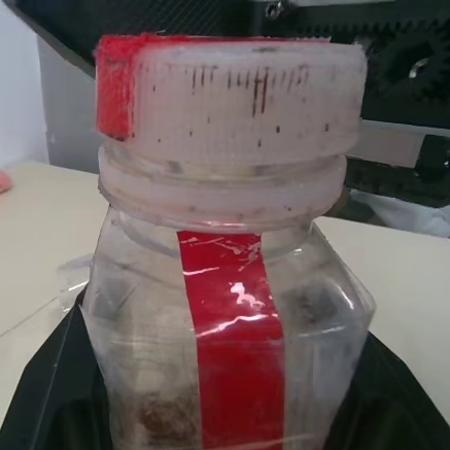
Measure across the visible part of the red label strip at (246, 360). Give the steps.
Physical size ~ 1.2 cm
Edges: (199, 366), (283, 356)
Size in pixels = sqrt((283 - 199)**2 + (366 - 356)**2) = 85 px
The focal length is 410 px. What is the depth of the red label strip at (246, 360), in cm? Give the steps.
Distance from the camera = focal length * physical size / size in pixels = 410 * 1.2 / 85 = 5.8 cm
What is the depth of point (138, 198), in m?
0.061
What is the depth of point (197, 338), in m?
0.056
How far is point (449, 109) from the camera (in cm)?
7.7
